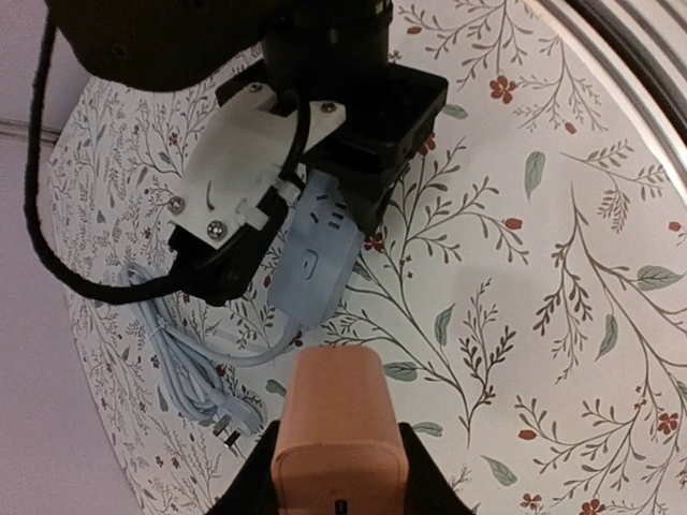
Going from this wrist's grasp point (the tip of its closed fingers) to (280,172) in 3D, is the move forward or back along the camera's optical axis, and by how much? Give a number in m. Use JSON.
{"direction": "forward", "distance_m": 0.033}

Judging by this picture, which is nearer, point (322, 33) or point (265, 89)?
point (322, 33)

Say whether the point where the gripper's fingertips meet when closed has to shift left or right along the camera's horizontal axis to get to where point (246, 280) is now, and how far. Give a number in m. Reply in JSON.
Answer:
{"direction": "left", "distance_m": 0.039}

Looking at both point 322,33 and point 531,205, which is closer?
point 322,33

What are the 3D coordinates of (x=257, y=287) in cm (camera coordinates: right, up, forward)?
(-6.7, -2.8, 28.8)

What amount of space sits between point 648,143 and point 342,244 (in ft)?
0.666

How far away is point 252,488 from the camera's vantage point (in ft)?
0.203

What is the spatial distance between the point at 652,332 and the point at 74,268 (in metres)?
0.680

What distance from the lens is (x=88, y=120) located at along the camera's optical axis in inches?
18.51

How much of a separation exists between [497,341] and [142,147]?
413mm

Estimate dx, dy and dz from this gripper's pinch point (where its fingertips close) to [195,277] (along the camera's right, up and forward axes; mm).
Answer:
(-54, 43, 35)

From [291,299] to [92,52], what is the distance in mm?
196

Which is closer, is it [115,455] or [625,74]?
[625,74]

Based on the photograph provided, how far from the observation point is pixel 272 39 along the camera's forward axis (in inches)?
4.90

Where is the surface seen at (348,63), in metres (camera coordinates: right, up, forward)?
(0.003, 0.073, 0.129)

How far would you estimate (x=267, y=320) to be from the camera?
28.3 cm

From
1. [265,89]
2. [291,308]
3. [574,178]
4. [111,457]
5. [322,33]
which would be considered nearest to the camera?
[322,33]

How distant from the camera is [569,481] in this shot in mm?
174

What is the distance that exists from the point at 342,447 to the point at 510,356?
173 mm

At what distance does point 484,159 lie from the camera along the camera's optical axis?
20.8 cm

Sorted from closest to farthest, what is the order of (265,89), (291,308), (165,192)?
(265,89) → (291,308) → (165,192)

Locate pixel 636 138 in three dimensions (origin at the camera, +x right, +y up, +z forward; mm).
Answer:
(176, 67, 162)

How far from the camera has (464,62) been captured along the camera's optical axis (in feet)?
0.696

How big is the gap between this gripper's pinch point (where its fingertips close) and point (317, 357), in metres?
0.025

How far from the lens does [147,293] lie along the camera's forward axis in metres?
0.127

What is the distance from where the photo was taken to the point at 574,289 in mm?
182
